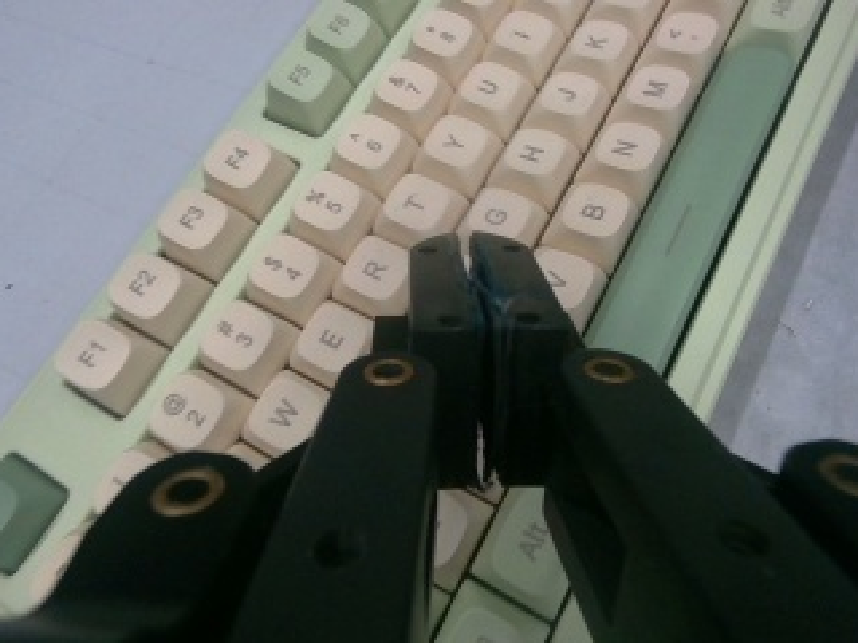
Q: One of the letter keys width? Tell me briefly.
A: Roughly 0.017 m.
